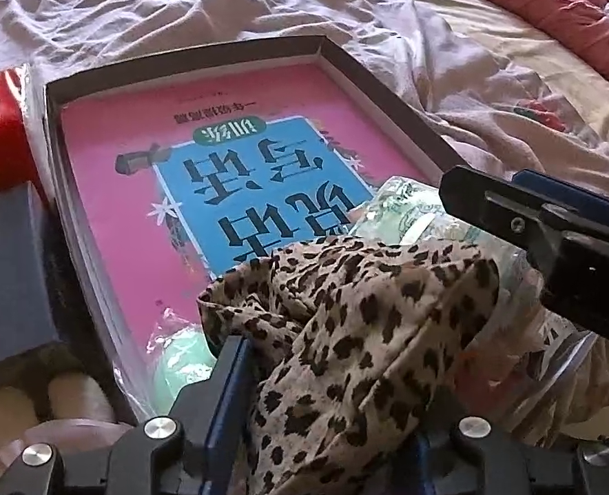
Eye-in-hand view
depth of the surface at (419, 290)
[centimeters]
8.2
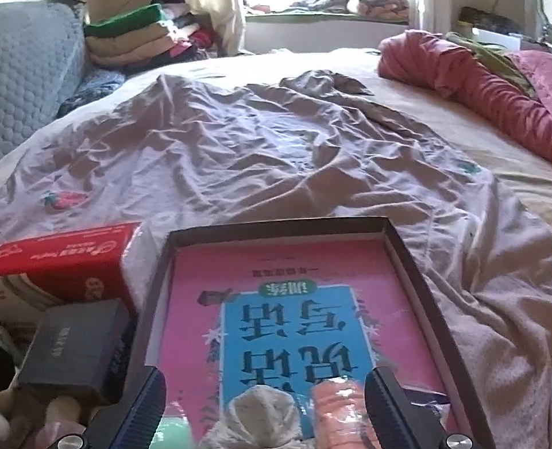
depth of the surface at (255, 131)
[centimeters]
67.8
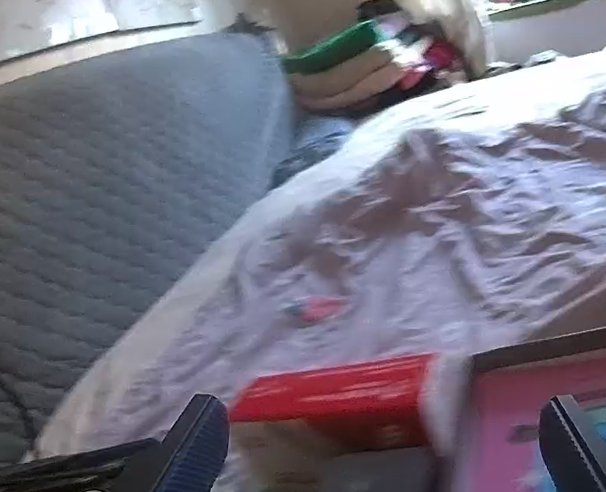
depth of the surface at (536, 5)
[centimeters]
246.4
